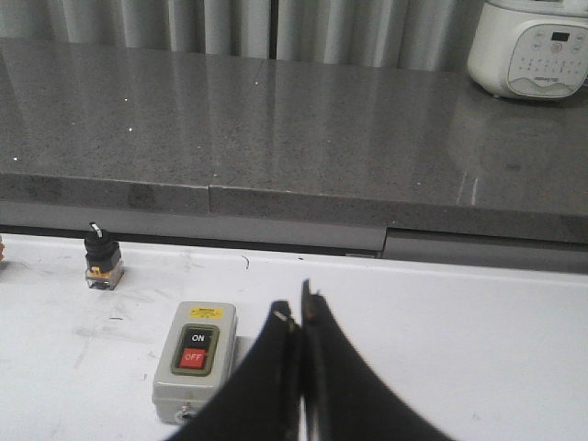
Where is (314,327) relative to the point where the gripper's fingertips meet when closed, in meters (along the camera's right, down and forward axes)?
(0.002, -0.008, -0.023)

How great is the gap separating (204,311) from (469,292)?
31.8 centimetres

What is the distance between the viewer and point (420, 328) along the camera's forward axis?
491 millimetres

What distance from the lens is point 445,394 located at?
423 millimetres

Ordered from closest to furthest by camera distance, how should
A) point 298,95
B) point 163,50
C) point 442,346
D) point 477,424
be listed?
point 477,424, point 442,346, point 298,95, point 163,50

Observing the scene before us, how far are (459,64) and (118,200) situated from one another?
86.5cm

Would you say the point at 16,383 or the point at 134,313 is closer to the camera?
the point at 16,383

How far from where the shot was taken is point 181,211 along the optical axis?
55.3 cm

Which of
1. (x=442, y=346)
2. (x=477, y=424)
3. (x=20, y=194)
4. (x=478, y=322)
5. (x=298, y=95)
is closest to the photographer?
(x=477, y=424)

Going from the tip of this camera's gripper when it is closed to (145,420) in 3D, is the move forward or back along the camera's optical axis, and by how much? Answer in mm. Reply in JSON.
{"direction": "forward", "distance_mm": 268}

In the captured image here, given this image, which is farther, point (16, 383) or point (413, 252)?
point (413, 252)

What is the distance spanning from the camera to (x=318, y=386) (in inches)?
2.97

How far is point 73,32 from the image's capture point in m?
1.06

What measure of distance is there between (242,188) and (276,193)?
41 mm

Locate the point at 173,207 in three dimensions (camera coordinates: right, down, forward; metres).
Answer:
(-0.143, -0.003, 0.550)

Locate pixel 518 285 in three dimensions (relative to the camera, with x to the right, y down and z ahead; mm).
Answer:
(280, 93, 563)

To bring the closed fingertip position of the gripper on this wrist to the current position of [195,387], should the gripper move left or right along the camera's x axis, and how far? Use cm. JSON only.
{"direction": "left", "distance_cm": 7.8}

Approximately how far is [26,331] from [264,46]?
80.9 centimetres

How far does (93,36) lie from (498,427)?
1120 mm

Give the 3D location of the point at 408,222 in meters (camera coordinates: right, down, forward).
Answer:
(0.142, 0.016, 0.548)

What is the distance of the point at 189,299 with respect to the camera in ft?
1.67

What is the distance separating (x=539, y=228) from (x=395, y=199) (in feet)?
0.58

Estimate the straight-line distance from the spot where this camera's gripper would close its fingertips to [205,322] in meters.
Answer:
0.32

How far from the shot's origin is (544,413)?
412 mm

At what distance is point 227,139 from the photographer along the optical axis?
0.66 meters

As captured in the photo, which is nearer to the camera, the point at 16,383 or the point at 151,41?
the point at 16,383

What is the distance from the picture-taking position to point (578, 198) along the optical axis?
1.858ft
